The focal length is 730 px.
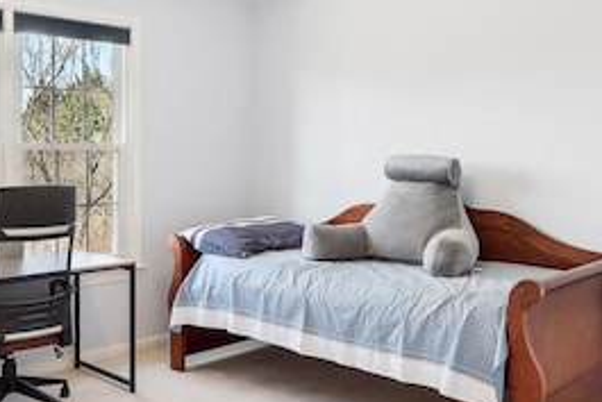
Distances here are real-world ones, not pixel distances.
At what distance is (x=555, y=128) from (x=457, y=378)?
4.95ft

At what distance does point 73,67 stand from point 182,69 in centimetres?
77

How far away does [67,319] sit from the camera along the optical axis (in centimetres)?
340

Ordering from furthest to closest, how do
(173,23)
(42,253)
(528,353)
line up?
1. (173,23)
2. (42,253)
3. (528,353)

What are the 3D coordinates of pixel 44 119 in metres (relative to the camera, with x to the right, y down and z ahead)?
(-1.50, -0.48, 4.12)

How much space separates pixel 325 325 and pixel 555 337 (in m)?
1.03

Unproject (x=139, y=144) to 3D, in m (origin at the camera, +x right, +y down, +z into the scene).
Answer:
(-1.02, -0.36, 4.51)

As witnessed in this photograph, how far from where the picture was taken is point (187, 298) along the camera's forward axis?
4.19 metres

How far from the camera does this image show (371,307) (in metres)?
3.40

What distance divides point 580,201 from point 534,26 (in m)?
0.94

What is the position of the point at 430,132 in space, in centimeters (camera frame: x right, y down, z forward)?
(75, -41, 434)

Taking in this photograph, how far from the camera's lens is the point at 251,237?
167 inches

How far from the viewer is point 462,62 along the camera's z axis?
4.18 metres

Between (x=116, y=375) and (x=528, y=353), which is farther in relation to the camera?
(x=116, y=375)

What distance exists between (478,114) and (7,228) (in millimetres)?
2557

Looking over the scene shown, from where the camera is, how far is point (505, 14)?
13.1 ft

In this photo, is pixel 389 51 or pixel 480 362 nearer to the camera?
pixel 480 362

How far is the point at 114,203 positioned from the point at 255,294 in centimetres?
124

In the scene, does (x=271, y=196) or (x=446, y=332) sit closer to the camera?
(x=446, y=332)

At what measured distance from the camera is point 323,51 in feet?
15.8

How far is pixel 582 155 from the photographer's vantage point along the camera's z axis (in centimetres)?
376

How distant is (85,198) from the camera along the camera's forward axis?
441 centimetres

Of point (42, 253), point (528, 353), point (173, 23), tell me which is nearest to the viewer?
point (528, 353)
